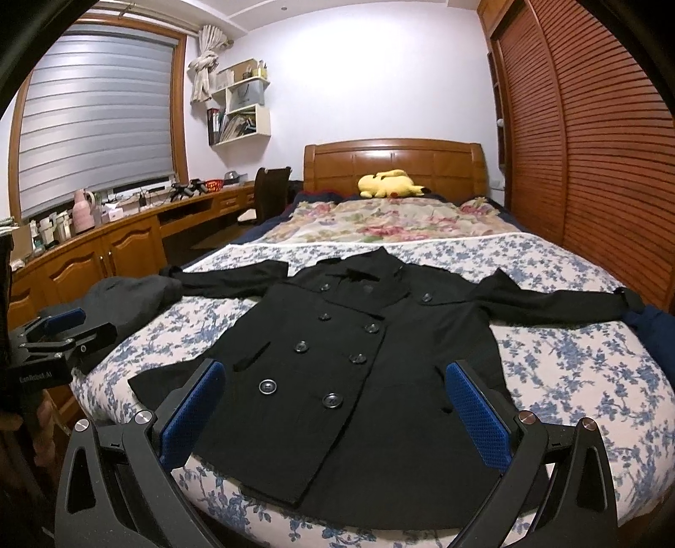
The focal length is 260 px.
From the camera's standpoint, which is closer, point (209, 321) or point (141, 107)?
point (209, 321)

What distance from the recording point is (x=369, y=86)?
1.571 meters

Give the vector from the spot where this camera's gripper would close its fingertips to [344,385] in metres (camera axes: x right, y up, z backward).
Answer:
(0.016, -0.083, -0.176)

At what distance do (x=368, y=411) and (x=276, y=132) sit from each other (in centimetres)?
224.6

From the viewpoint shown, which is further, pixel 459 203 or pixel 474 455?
pixel 459 203

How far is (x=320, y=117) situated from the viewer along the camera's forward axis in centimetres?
177.7

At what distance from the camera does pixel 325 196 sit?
68.21 inches

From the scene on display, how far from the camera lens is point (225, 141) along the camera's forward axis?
1.863 m

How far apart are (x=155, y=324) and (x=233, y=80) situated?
2.319 meters

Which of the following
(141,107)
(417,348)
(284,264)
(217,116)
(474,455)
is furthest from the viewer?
(217,116)

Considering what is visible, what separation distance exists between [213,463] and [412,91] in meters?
2.226

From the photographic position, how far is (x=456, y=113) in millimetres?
1477

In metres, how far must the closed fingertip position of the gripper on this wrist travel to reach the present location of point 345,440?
0.153

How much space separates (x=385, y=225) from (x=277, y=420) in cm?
106.5

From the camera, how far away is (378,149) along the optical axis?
5.630 feet

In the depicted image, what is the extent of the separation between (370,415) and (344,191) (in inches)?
71.05

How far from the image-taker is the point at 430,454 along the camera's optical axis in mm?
203

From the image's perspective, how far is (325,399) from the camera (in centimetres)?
28.4

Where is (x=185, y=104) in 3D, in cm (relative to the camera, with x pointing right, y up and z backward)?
(-116.2, 147.6, -149.9)

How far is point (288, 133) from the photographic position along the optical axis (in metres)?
1.894

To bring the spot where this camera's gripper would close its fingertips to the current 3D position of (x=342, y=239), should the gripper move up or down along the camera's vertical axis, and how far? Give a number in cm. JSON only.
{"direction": "up", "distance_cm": 21.3}

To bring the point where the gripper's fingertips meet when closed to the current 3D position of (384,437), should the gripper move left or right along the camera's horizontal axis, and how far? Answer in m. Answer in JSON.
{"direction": "right", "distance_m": 0.054}

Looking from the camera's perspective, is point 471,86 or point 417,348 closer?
point 417,348

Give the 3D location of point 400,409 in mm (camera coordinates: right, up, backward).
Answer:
(78, -136, -263)

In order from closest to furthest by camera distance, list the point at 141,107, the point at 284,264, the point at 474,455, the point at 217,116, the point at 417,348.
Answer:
the point at 474,455 → the point at 417,348 → the point at 284,264 → the point at 141,107 → the point at 217,116

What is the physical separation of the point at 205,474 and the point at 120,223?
1.193 meters

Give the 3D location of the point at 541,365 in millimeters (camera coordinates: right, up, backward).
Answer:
(315, -117, -285)
